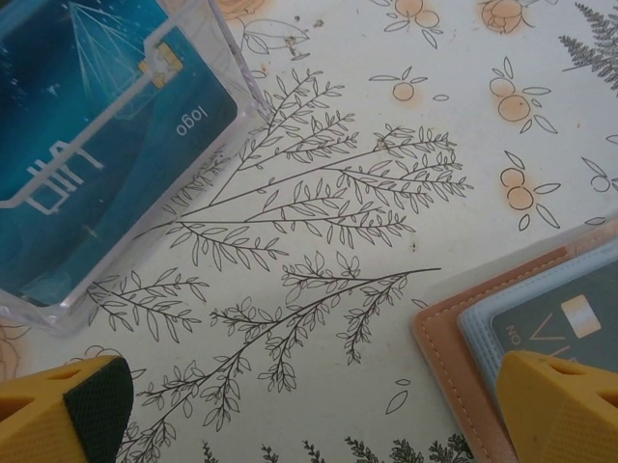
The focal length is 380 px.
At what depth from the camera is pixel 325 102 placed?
14.5cm

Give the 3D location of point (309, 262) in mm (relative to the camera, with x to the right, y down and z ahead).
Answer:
(2, 11, 129)

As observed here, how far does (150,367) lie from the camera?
12.0 cm

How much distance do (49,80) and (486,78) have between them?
14.9 cm

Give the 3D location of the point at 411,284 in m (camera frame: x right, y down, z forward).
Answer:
(0.036, 0.018, 0.128)

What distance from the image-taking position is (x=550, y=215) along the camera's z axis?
0.443 feet

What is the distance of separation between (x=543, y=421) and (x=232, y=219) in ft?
0.34

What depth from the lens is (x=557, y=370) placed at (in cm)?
8.0

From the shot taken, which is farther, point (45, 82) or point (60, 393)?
point (45, 82)

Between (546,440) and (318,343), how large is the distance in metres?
0.07

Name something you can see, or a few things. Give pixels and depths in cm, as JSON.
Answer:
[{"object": "holder", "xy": [454, 333], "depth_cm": 12.1}, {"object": "card", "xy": [565, 318], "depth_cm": 11.3}]

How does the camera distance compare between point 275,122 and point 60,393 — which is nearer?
point 60,393

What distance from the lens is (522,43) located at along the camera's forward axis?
0.15 metres

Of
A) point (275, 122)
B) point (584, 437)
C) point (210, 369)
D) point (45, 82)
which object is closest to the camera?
point (584, 437)

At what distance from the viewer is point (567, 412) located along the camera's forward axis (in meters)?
0.07

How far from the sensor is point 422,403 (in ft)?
0.39

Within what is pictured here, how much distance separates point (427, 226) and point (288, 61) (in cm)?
8.4

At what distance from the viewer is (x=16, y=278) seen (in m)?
0.10
